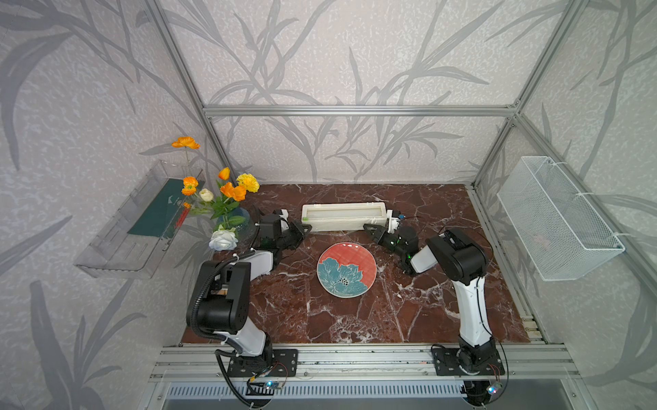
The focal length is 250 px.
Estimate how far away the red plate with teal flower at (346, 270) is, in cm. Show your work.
Edges: (333, 245), (359, 294)
Actual size ≈ 20.8 cm
Apparent size = sqrt((359 - 333)^2 + (294 - 245)^2) = 55 px
Distance = focal length * actual size / apparent size = 250 * 20.8 / 55 = 94.5 cm
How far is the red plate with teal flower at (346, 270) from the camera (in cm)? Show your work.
Edges: (320, 283), (372, 256)
Actual size ≈ 21.7 cm
Apparent size = sqrt((372 - 320)^2 + (283 - 256)^2) = 59 px
Distance = focal length * actual size / apparent size = 250 * 21.7 / 59 = 91.9 cm
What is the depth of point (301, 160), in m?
1.17
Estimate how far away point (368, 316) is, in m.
0.84
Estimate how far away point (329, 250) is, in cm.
97.7
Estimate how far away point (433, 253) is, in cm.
64.5
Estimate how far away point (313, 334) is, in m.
0.81
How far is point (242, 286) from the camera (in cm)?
47.9
